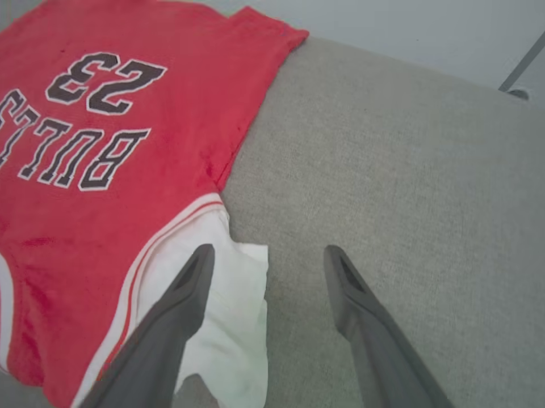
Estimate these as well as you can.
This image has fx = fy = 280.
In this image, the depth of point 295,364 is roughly 16.7 centimetres.
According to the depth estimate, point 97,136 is 24.0 centimetres from the camera.
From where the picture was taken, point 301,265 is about 19.5 centimetres away.
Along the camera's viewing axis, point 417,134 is 26.8 centimetres out.
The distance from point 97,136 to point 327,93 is 21.8 centimetres.
